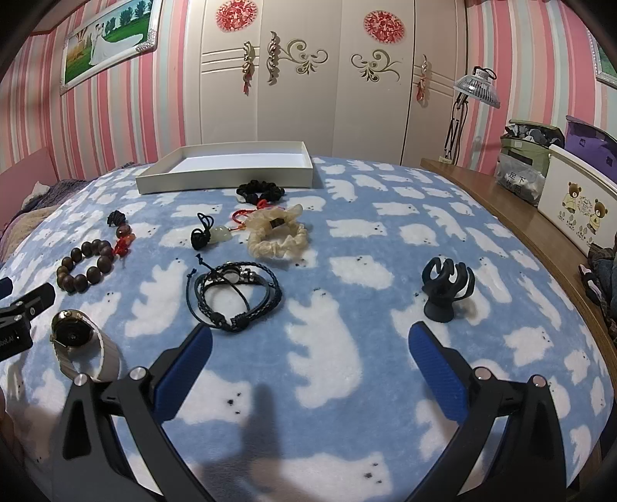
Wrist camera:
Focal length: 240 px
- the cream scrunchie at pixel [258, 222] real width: 6cm
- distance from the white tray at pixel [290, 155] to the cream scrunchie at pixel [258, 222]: 36cm
